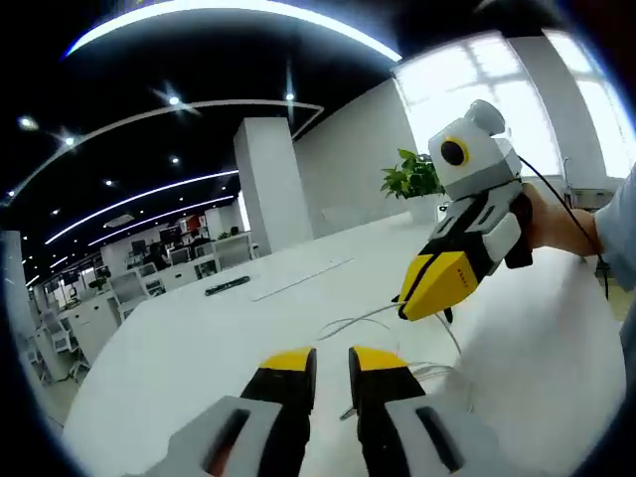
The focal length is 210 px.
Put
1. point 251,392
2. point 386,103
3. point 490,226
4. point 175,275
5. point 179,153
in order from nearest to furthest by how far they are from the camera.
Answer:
point 251,392 → point 490,226 → point 175,275 → point 386,103 → point 179,153

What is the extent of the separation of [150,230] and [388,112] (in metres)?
5.802

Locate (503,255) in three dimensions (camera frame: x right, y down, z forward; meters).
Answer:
(0.113, 0.004, 0.100)

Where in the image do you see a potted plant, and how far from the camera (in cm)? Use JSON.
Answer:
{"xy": [412, 179], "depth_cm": 80.6}

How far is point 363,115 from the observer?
2367 millimetres

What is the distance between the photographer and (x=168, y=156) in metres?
2.746

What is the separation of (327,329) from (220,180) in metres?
5.323

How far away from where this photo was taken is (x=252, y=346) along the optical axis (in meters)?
0.232

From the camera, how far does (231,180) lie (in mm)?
4610

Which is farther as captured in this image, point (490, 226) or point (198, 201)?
point (198, 201)

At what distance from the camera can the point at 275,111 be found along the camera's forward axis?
8.704 feet

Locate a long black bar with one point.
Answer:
(228,285)

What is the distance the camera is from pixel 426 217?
85.7cm

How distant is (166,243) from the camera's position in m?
3.375

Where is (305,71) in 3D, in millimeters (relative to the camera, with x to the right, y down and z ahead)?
(-270, -2182, 1856)

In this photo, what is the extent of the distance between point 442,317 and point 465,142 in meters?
0.182

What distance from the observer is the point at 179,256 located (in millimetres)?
2892

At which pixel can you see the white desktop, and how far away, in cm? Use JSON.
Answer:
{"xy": [199, 347], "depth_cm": 23.5}

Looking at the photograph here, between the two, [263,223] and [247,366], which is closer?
[247,366]

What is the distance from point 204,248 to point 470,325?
325.0cm

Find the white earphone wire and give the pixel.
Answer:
[359,319]
